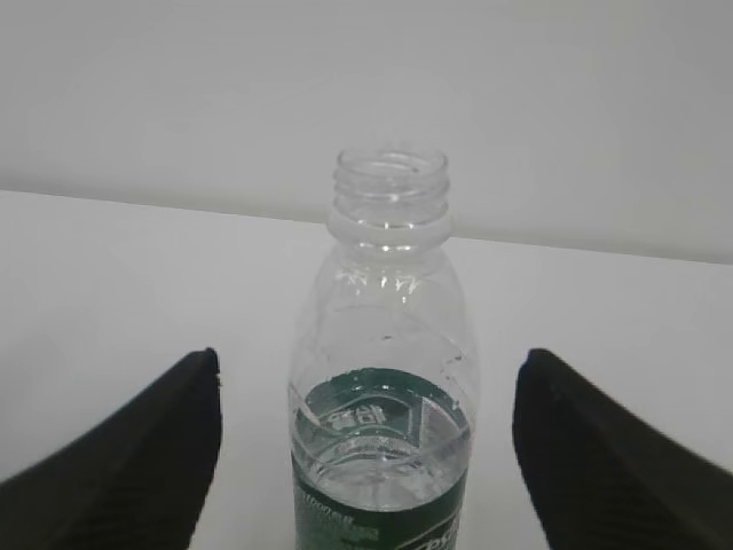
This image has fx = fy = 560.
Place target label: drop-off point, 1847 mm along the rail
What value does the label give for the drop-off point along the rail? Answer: The label gives 1847 mm.
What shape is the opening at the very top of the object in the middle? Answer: Round, like a ring
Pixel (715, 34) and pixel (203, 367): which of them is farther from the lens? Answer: pixel (715, 34)
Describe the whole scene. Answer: A clear plastic bottle with a green label stands uncapped between two dark gripper fingers. It is in front of a plain white surface, with a light grey background beyond it. Some clear liquid seems to be in the lower part of the bottle.
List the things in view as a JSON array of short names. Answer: ["plastic bottle", "green label", "left gripper finger", "right gripper finger", "white surface", "grey background"]
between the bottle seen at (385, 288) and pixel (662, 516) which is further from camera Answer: bottle seen at (385, 288)
